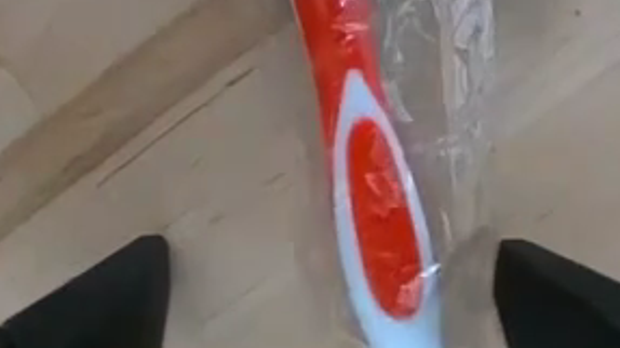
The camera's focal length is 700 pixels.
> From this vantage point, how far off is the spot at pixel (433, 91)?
9.9 centimeters.
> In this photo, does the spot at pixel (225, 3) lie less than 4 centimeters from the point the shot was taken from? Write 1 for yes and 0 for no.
0
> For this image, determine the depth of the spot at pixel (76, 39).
9.4 centimeters.
